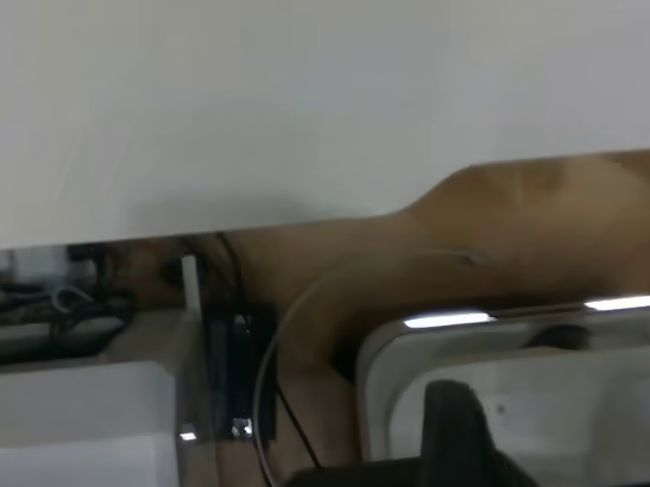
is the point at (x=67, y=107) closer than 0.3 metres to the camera Nope.
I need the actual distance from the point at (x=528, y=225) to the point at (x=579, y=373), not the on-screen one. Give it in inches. 21.1 inches.
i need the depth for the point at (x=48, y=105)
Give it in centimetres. 40.2 centimetres.
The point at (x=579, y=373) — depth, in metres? 0.733 metres.
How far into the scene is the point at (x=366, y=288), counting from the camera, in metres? 1.220 metres.
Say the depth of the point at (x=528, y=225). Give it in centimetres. 123.7 centimetres.
